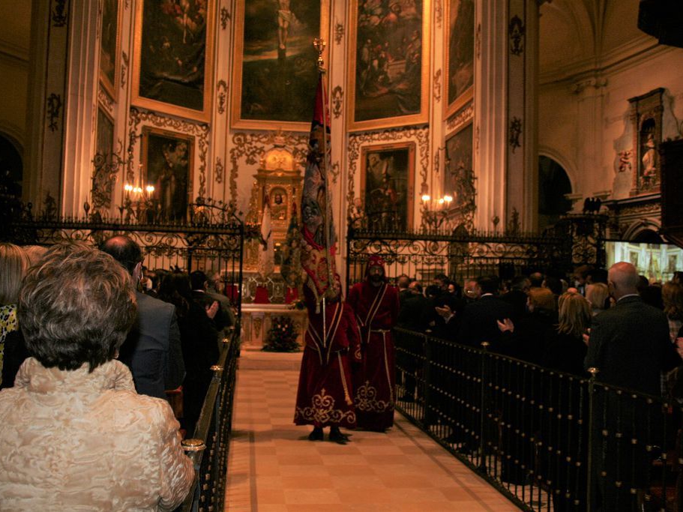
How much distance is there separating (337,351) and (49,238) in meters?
7.78

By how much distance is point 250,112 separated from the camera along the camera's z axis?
2232cm

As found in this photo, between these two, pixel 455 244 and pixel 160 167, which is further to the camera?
pixel 160 167

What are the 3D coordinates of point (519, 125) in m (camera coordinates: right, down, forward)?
(3.91, -2.86, 15.99)

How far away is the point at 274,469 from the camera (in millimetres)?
6372

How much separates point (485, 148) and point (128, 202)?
7.70 meters

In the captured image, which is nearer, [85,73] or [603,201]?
[85,73]

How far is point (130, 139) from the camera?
19868mm

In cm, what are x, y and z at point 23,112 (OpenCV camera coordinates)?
(-915, -412, 2105)

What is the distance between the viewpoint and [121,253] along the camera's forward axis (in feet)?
11.1

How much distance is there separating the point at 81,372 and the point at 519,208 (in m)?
14.7

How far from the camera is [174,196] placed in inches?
830

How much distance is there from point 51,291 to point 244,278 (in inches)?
604

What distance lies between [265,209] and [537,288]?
1280cm

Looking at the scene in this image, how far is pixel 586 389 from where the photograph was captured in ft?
16.0

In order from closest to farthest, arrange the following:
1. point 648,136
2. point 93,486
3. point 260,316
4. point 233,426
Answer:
point 93,486 < point 233,426 < point 260,316 < point 648,136

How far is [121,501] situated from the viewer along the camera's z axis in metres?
1.66

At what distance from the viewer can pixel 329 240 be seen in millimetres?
7863

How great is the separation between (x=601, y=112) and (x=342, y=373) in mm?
16676

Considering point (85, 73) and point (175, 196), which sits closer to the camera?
point (85, 73)

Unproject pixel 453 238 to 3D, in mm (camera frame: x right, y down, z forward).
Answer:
(1804, -278, 11794)

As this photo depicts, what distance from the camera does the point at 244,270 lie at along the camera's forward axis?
17957mm

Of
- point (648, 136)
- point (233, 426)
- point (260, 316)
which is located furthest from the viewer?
point (648, 136)
